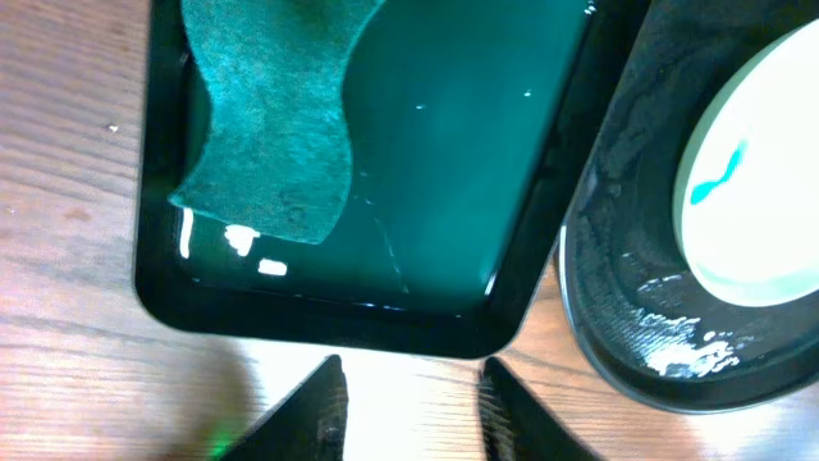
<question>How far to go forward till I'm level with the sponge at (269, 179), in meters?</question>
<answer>0.097 meters</answer>
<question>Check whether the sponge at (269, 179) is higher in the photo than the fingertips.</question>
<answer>yes</answer>
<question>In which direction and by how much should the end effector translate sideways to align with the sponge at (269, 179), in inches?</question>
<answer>2.4 inches left</answer>
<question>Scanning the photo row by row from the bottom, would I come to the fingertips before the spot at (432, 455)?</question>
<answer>no</answer>
